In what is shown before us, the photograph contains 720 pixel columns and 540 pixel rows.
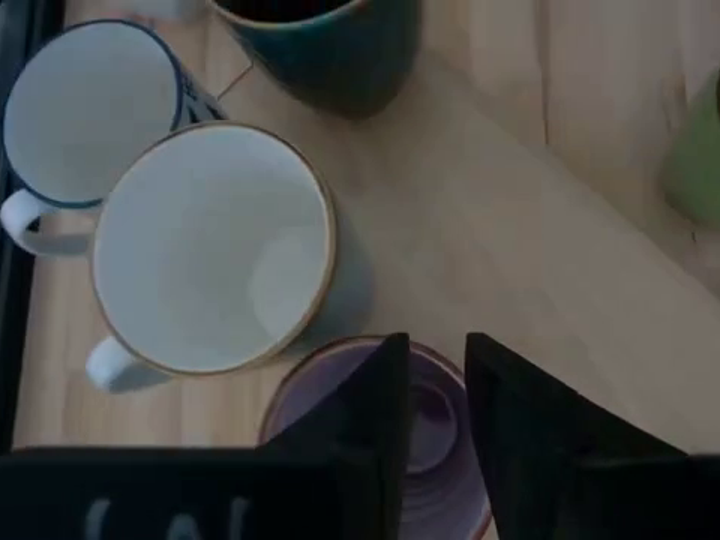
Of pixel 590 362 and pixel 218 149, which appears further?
pixel 590 362

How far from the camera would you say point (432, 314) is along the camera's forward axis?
274mm

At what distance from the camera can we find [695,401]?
0.238 m

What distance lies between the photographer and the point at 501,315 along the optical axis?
0.266 meters

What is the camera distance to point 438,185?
0.287 meters

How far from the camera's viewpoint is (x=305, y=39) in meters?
0.204

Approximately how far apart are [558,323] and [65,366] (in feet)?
1.126

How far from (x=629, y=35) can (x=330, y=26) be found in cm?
23.8

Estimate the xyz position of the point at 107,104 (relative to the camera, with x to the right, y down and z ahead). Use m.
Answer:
(-0.105, -0.069, 0.212)

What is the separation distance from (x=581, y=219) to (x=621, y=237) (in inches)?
0.95

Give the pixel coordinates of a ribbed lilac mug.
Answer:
[435, 428]

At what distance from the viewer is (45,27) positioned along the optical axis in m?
0.409

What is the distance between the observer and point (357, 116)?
0.958 ft

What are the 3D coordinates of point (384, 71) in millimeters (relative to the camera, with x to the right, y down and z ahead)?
(13, -100, 244)

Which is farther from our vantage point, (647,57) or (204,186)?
(647,57)

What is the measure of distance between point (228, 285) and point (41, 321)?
28.4cm

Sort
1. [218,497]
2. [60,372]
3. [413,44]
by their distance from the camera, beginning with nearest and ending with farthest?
[218,497] → [413,44] → [60,372]

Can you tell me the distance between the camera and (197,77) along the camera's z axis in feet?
1.246
